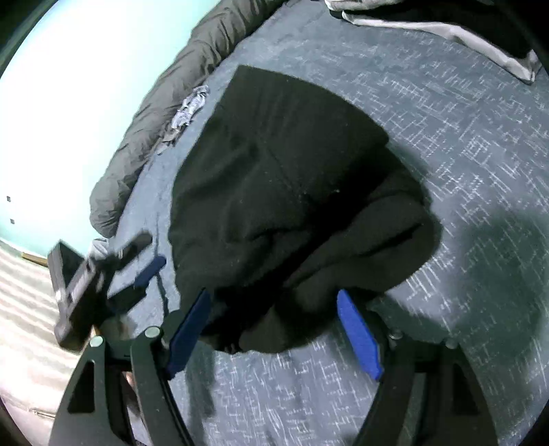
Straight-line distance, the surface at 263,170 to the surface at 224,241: 0.052m.
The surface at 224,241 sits 0.134m from the camera.
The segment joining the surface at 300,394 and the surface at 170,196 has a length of 0.480m.
